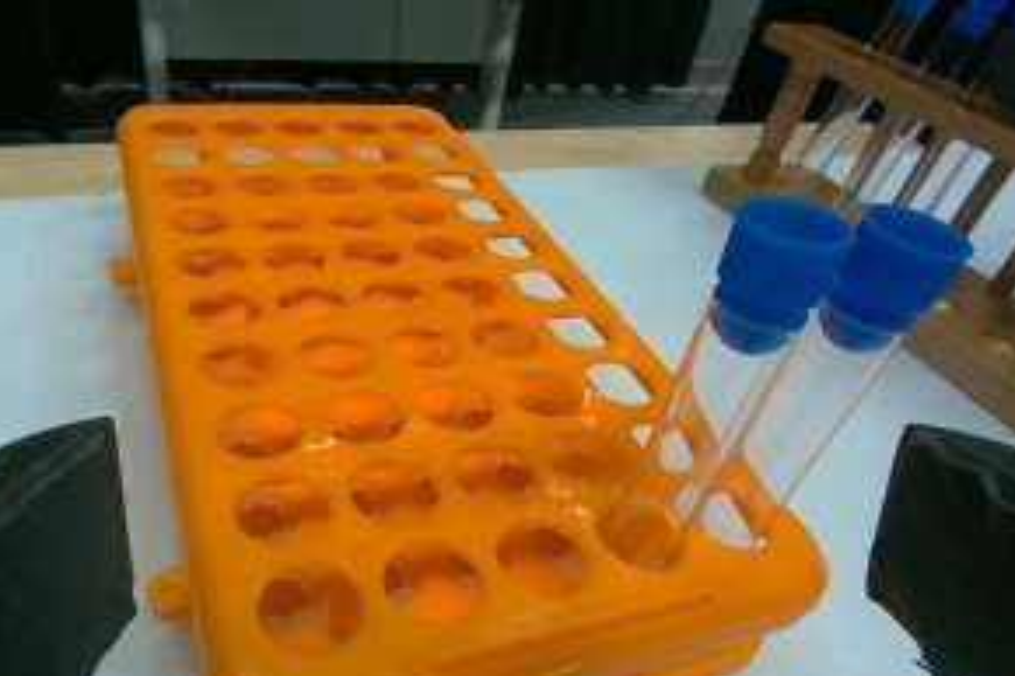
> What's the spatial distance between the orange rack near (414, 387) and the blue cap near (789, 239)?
9.2 centimeters.
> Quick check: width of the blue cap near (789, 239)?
1.5 centimeters.
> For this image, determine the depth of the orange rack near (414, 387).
17.8 centimeters.
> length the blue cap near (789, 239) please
2.3 centimeters.
